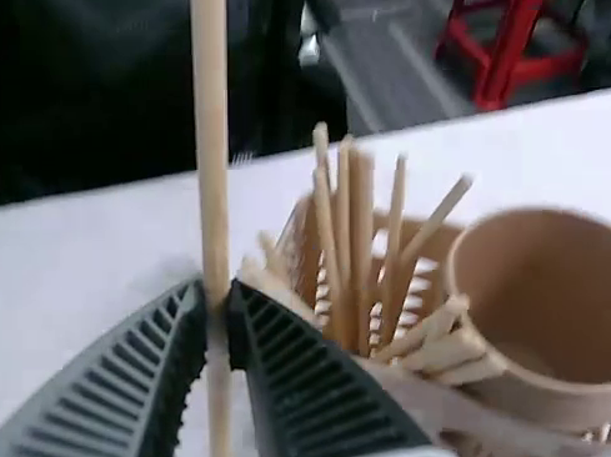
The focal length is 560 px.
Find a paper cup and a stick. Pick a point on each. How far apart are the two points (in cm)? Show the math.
Paper cup: at (551, 280), depth ~ 23.5 cm
Stick: at (460, 189), depth ~ 23.2 cm
Gap in the image plane ~ 5.4 cm
Depth gap = 23.5 - 23.2 = 0.3 cm
Straight-line distance = sqrt(gap in the image plane**2 + depth gap**2) = sqrt(5.4**2 + 0.3**2) = 5.4 cm
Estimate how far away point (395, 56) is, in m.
1.809
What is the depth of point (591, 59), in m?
1.556
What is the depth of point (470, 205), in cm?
45.4
